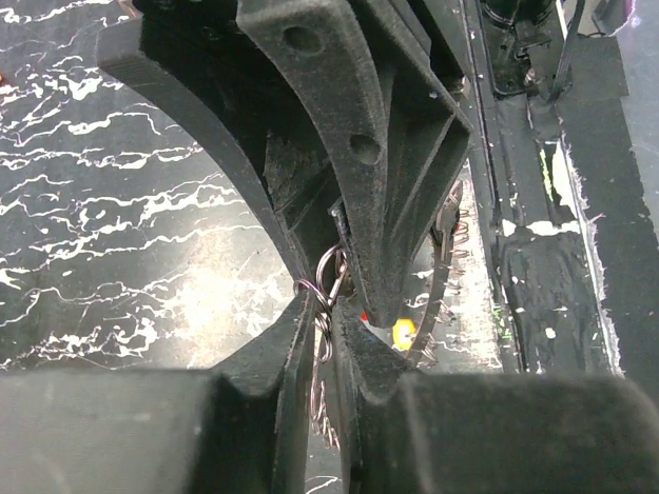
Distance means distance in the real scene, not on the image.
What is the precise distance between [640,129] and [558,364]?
0.724ft

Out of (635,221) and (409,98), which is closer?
(409,98)

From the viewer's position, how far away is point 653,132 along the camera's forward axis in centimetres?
36.2

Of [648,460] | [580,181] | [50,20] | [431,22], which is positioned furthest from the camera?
[50,20]

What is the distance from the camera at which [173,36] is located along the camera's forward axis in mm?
102

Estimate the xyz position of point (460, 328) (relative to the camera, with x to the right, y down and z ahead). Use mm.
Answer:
(110, 68, 348)

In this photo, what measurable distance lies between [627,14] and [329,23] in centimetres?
46.2

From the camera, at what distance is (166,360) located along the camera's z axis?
0.381 m

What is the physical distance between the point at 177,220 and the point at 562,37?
0.411 m

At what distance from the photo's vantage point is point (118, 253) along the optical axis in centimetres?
41.6

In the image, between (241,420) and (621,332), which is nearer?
(241,420)

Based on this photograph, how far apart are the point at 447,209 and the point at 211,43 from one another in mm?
138

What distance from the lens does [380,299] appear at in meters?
0.145

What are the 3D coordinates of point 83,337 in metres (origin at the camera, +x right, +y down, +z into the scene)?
(-0.242, 0.089, 0.400)

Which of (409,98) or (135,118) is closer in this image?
(409,98)

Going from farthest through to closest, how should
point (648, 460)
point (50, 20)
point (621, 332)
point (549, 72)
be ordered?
1. point (50, 20)
2. point (549, 72)
3. point (621, 332)
4. point (648, 460)

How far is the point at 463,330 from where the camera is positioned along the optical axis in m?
0.348

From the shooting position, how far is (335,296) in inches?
5.96

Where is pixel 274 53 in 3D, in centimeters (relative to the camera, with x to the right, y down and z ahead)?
(-1.1, -4.0, 8.4)

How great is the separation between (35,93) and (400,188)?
538 millimetres

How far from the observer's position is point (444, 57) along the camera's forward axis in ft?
0.419

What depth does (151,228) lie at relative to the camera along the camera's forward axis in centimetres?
41.7

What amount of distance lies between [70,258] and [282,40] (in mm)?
434
